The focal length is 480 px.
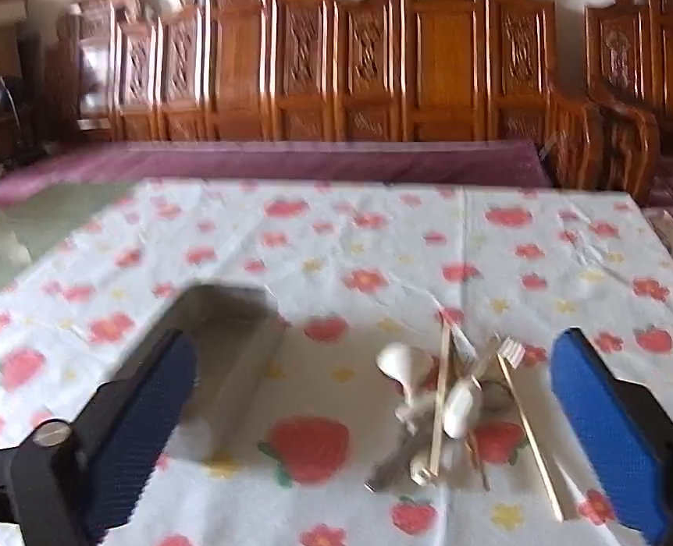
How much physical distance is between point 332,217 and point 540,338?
40.9 cm

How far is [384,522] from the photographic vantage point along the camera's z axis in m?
0.337

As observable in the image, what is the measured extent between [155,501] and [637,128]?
1.030 metres

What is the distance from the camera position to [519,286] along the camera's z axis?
58.0 cm

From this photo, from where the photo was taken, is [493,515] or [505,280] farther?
[505,280]

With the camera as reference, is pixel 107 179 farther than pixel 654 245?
Yes

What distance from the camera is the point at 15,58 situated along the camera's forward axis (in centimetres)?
166.3

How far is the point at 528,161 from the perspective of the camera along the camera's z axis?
1200mm

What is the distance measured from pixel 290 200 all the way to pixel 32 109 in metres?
1.635

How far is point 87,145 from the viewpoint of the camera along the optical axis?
1.767 metres

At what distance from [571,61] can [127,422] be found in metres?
1.578

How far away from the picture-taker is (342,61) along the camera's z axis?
4.648 feet

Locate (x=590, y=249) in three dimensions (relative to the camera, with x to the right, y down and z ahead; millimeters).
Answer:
(368, -26, 632)

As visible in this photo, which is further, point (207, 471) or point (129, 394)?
point (207, 471)

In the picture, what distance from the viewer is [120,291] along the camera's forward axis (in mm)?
640

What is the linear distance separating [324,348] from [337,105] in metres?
1.125

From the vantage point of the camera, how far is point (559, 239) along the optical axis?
667 mm

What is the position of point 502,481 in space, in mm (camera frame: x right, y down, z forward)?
(131, 176, 354)

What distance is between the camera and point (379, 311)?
57.0 centimetres

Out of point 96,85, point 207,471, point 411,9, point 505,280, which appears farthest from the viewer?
point 96,85

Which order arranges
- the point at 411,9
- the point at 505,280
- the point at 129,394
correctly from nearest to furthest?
1. the point at 129,394
2. the point at 505,280
3. the point at 411,9

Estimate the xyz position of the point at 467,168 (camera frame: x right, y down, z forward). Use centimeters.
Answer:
(33.9, -26.7, 119.7)

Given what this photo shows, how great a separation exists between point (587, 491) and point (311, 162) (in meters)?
1.163
